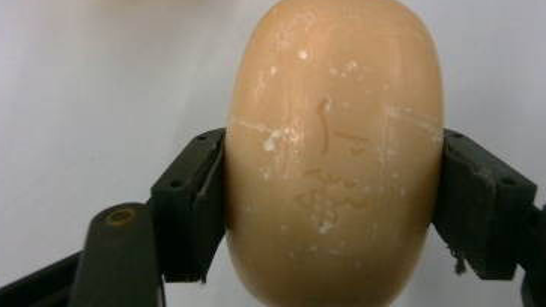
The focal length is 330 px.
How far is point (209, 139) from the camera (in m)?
0.091
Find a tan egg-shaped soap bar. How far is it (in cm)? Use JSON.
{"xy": [336, 128], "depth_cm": 7.3}
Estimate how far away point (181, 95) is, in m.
0.145
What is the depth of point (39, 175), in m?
0.143
